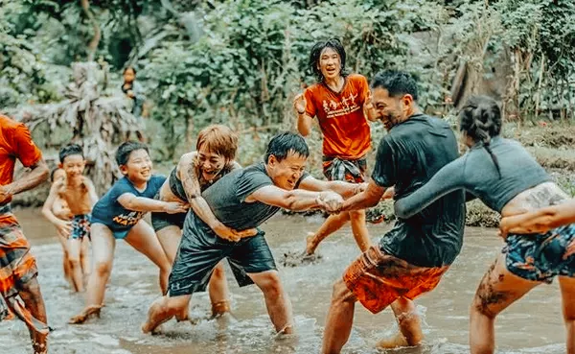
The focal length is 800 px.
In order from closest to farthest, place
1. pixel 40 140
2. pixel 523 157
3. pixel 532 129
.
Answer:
pixel 523 157, pixel 532 129, pixel 40 140

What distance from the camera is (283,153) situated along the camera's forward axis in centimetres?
491

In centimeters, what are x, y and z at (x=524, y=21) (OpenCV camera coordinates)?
(334, -219, 1134)

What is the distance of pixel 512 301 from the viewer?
4.08 meters

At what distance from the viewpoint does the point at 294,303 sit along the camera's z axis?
22.0 ft

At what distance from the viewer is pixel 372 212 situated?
31.5 ft

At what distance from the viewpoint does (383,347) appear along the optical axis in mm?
5227

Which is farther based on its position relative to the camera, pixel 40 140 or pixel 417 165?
pixel 40 140

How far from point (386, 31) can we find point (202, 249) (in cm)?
703

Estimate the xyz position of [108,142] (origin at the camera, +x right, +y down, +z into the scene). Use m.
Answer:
(-2.84, -0.55, 12.77)

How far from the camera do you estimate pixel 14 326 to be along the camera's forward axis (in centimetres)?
663

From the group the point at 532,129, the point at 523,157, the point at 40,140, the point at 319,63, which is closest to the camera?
the point at 523,157

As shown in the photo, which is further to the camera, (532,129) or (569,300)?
(532,129)

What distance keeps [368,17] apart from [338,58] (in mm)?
4777

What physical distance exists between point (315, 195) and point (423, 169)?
674mm

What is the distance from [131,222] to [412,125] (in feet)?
10.4

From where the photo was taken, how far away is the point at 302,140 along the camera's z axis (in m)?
4.95

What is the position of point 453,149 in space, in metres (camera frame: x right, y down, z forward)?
(0.93, -0.16, 4.52)

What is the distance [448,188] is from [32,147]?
281 centimetres

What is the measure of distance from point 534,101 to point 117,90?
26.8ft

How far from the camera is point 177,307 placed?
5539 mm

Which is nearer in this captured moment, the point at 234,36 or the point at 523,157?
the point at 523,157

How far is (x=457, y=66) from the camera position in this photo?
41.1 feet
